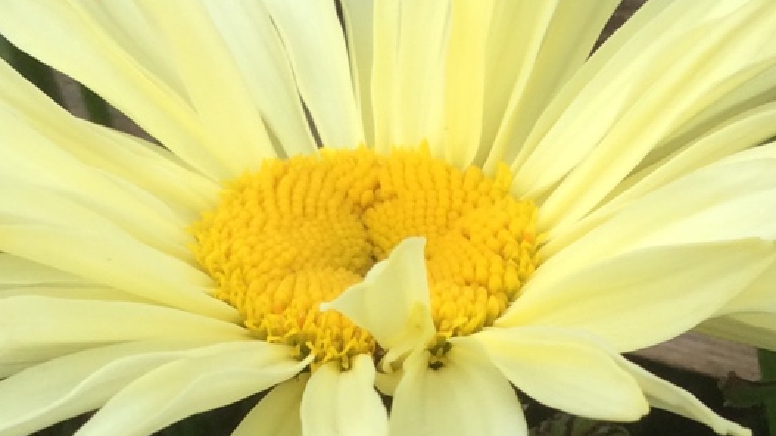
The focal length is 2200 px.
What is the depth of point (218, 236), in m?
0.221
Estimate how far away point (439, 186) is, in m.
0.225
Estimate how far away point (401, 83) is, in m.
0.232
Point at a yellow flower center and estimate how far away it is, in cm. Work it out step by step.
Pixel: (355, 230)
Edges: (196, 251), (535, 233)
Span in pixels = √((535 − 196)² + (251 − 233)²) = 339 px
True span ≈ 3.4 cm
Depth = focal length × true span ÷ span in pixels = 2200 × 3.4 ÷ 339 = 22.1 cm
